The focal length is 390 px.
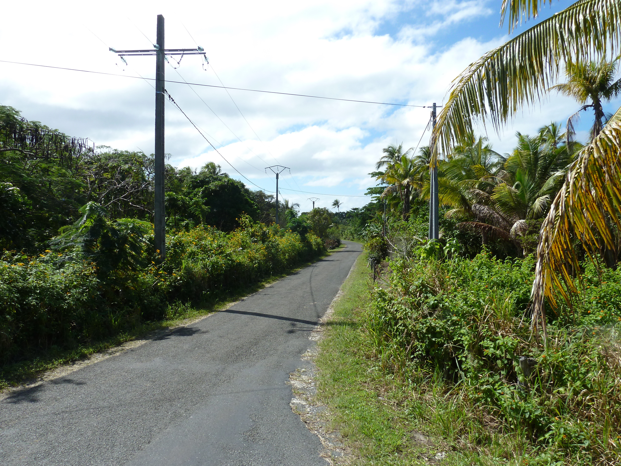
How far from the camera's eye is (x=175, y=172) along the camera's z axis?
3055 centimetres

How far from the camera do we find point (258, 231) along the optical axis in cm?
2159

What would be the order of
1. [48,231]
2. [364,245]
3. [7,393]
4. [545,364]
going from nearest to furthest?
[545,364] → [7,393] → [48,231] → [364,245]

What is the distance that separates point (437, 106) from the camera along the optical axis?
462 inches

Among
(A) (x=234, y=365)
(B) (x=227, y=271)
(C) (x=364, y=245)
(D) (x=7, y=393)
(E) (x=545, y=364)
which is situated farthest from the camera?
(C) (x=364, y=245)

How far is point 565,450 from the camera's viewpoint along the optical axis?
3350 millimetres

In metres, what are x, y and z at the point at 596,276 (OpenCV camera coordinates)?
(4.26, 0.65, 5.84)

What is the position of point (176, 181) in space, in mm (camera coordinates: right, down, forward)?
(-9595, -3702, 28062)

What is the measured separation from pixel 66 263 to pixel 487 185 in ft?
47.8

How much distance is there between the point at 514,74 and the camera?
434cm

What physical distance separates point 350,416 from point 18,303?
5.22 metres

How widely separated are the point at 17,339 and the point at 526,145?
1599cm

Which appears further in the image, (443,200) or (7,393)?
(443,200)

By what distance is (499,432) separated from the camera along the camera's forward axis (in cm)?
392

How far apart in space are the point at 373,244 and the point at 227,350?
1191 cm

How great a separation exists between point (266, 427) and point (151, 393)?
1718 millimetres

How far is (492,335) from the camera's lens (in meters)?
4.37

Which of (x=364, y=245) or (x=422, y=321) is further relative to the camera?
(x=364, y=245)

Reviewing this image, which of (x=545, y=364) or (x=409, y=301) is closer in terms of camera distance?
(x=545, y=364)

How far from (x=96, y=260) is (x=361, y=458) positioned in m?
6.66

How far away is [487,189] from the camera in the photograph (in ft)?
51.8

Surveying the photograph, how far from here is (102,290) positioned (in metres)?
7.91

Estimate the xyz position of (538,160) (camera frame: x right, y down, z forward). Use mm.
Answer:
(8311, -2655, 14328)
